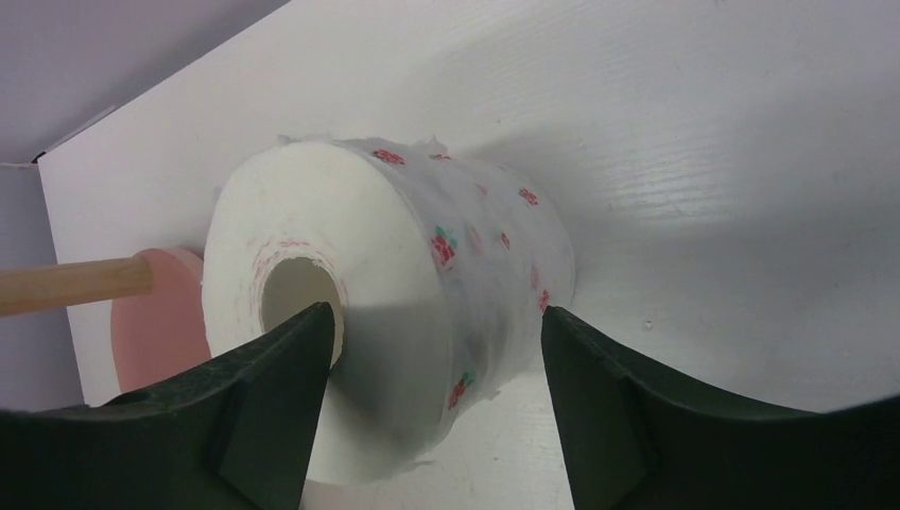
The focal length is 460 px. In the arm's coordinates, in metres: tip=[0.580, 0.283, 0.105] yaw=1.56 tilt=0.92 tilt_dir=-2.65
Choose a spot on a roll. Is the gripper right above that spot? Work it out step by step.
Roll: pixel (395, 231)
Going straight down, the gripper lands at: (437, 310)
Gap right in the picture ≈ 0.007 m, after correcting for the viewing angle (in raw pixels, the point is left of the landing spot)
Gap up in the picture ≈ 0.028 m
Picture right, in the arm's axes = (cos(yaw), sin(yaw)) = (cos(1.56), sin(1.56)) = (0.011, 1.000)
Picture up, in the arm's axes = (-sin(yaw), cos(yaw)) = (-1.000, 0.011)
Move = gap right * picture right + gap up * picture up = 0.007 * (0.011, 1.000) + 0.028 * (-1.000, 0.011) = (-0.028, 0.007) m
Target = tip + move = (0.580, 0.283) + (-0.028, 0.007) = (0.552, 0.290) m
Length of the move = sqrt((-0.028)^2 + 0.007^2) = 0.029 m
Lined up (within 0.02 m)? 0.029 >= 0.02, so no
